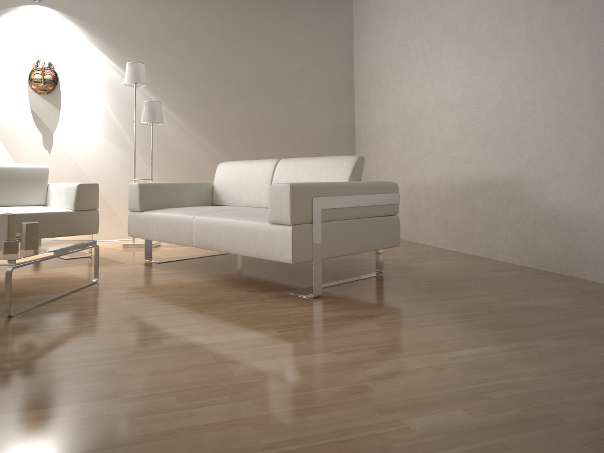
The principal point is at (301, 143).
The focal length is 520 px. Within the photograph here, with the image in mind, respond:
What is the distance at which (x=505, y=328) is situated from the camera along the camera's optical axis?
205 centimetres

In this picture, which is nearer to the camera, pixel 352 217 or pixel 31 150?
pixel 352 217

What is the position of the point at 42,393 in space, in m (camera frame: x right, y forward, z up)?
(-0.74, 1.47, -0.71)

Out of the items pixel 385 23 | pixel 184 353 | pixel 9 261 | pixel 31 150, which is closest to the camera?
pixel 184 353

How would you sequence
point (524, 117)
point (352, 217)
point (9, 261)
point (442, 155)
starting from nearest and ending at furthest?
point (9, 261) < point (352, 217) < point (524, 117) < point (442, 155)

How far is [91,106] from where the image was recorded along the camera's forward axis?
5.09m

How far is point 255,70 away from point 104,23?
1.60 metres

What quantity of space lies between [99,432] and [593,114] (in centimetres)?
288

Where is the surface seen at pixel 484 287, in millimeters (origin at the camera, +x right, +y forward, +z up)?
(990, 2802, -779)

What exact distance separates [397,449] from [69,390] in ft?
3.12

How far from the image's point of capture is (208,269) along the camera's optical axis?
343cm

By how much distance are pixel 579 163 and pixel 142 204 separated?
285 cm

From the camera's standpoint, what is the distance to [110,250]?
14.5 feet

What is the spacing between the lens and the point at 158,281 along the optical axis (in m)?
3.05

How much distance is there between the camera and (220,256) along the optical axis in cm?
398

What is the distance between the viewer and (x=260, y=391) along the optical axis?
4.83 ft

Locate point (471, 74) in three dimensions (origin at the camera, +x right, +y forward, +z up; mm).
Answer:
(1312, 3997, 540)

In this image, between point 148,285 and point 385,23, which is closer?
point 148,285

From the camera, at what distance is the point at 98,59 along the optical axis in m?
5.14

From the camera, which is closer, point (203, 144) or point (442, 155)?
point (442, 155)

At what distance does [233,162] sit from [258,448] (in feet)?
9.64

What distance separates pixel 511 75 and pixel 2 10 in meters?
4.56

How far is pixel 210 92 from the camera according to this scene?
5.48 metres
